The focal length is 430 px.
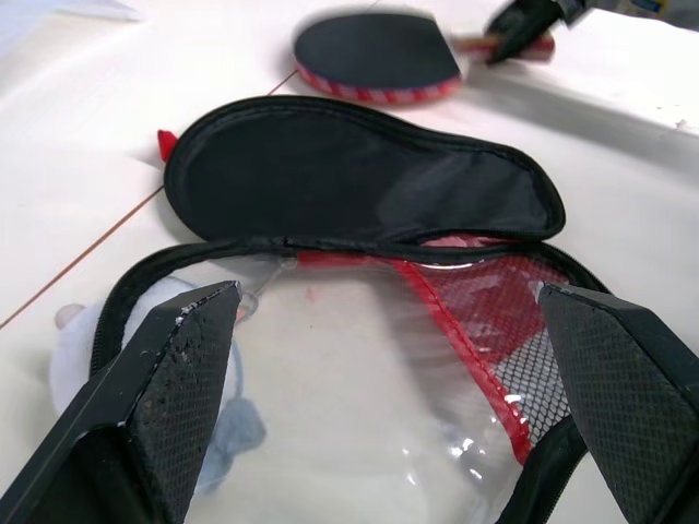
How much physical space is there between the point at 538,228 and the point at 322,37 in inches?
11.12

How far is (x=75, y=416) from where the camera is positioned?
2.24 inches

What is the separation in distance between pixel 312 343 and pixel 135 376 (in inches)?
6.42

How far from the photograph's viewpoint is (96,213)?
0.27 meters

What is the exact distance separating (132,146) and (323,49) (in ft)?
0.64

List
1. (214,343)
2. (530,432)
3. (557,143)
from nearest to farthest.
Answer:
(214,343) → (530,432) → (557,143)

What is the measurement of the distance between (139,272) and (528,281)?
0.21 metres

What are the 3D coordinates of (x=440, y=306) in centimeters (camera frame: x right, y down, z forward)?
(4.6, 2.1, 21.6)

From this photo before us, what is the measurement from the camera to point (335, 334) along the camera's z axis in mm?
227

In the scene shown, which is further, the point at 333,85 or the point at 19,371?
the point at 333,85

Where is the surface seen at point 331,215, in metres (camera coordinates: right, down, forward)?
(-0.011, -0.031, 0.270)

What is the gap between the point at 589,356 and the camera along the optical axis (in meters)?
0.08

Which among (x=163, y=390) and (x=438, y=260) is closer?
(x=163, y=390)

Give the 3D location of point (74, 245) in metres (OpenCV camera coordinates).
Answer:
(-0.161, -0.011, 0.250)

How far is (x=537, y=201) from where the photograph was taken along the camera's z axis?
287 mm

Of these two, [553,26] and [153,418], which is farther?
[553,26]

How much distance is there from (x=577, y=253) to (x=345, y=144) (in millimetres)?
177

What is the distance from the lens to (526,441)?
17.0cm

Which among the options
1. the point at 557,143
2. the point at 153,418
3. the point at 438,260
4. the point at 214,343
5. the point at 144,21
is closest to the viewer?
the point at 153,418

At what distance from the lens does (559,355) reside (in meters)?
0.09

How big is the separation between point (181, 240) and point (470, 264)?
0.17 m

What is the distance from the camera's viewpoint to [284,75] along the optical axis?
38.4 cm

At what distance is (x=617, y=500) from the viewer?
0.07m
